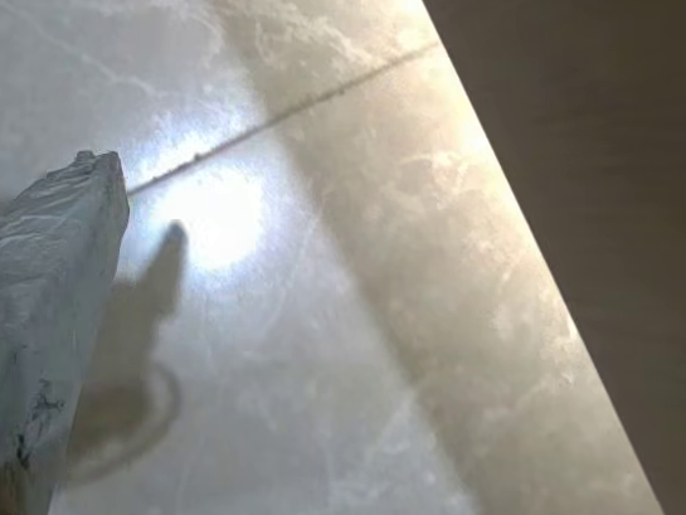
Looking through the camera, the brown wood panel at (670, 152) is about thirty-three centimetres away.
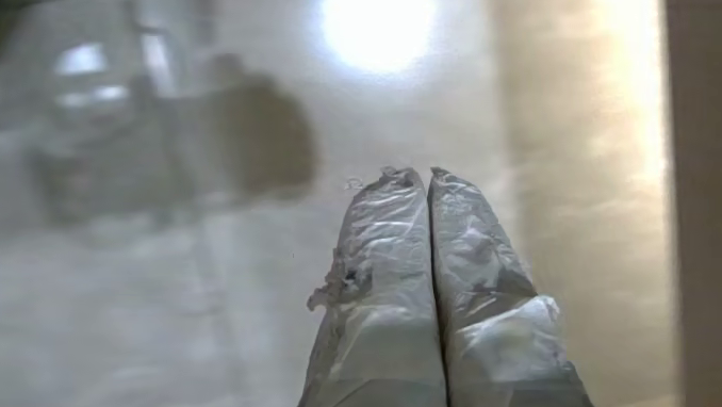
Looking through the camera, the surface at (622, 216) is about seventy-six centimetres away.
